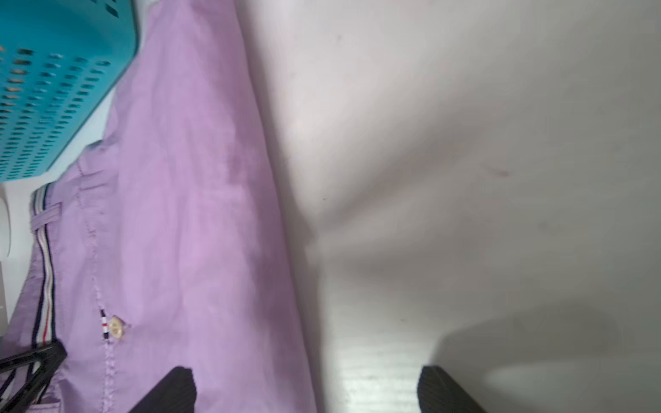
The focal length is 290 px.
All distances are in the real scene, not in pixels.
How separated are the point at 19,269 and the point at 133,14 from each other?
0.479 m

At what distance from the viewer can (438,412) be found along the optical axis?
86 millimetres

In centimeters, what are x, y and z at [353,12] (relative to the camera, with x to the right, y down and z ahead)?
(0.8, -7.1, 11.6)

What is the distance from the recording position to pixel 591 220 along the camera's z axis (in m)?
0.084

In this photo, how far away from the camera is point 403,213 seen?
10.8 centimetres

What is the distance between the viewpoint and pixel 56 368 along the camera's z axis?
0.720 ft

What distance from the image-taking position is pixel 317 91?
12.5 centimetres

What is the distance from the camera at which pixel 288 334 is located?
11.1 centimetres

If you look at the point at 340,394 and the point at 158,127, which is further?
the point at 158,127

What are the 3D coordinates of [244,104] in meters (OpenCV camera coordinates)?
(-0.037, -0.040, 0.120)

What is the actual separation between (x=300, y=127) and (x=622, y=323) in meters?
0.119

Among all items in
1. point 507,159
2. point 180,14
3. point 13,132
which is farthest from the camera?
point 13,132

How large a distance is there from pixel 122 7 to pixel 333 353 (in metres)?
0.233

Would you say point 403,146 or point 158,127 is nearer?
point 403,146

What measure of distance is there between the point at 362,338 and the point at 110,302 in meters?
0.191

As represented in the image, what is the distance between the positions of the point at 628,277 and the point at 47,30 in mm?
261

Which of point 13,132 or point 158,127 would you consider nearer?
point 158,127

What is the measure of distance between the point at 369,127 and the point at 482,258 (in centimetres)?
5.8

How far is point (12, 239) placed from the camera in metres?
0.434

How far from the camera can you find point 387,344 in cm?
11.1

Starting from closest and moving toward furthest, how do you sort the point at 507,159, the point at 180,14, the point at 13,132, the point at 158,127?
the point at 507,159 → the point at 180,14 → the point at 158,127 → the point at 13,132

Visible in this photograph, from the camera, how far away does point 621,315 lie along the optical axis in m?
0.081

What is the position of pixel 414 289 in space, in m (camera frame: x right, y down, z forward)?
(0.030, 0.028, 0.106)
